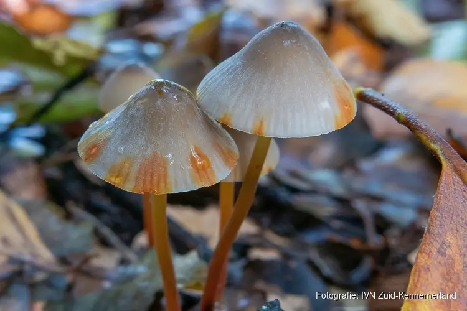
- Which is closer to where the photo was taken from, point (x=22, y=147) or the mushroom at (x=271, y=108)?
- The mushroom at (x=271, y=108)
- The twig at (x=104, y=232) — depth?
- 15.8cm
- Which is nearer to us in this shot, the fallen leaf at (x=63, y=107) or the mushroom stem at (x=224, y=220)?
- The mushroom stem
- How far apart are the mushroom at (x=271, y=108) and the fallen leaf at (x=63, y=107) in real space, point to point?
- 9.5cm
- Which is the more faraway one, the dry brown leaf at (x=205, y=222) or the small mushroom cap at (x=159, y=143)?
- The dry brown leaf
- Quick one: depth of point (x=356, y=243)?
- 15.7cm
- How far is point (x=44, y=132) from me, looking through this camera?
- 19.5cm
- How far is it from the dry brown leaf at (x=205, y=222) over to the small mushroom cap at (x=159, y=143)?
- 6.6cm
